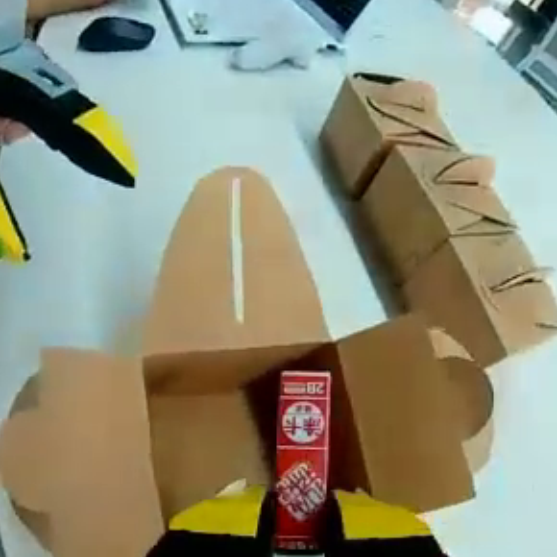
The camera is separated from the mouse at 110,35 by 38cm.
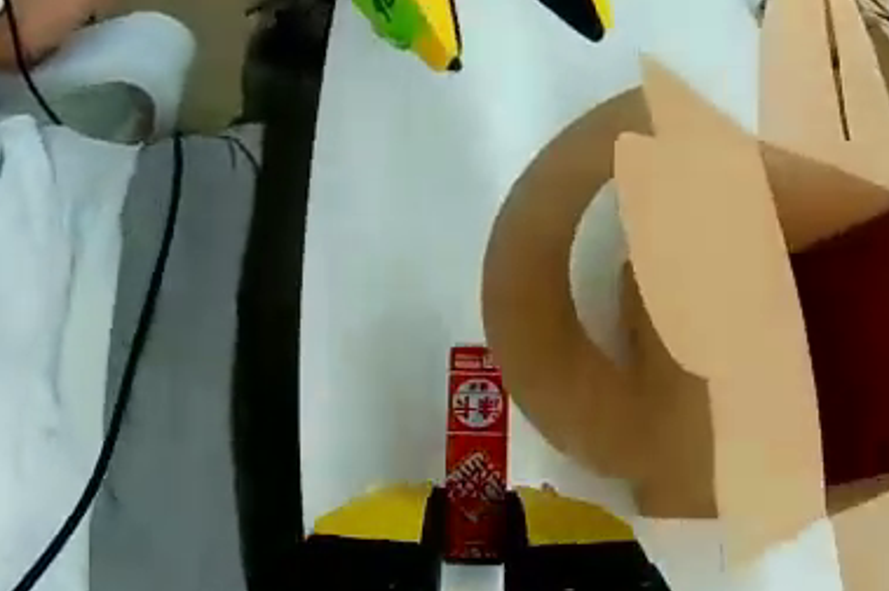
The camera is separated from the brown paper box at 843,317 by 15cm.
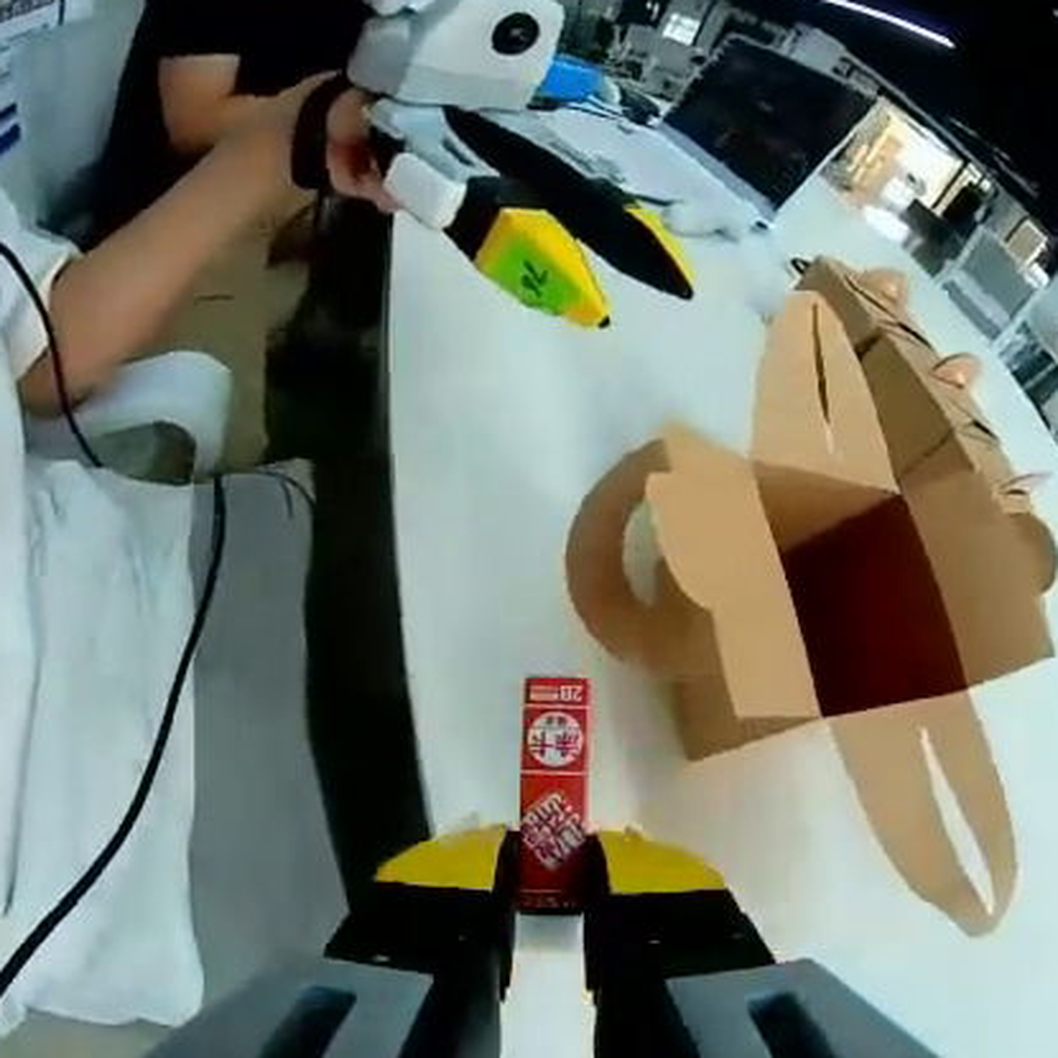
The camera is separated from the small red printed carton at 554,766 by 12cm.
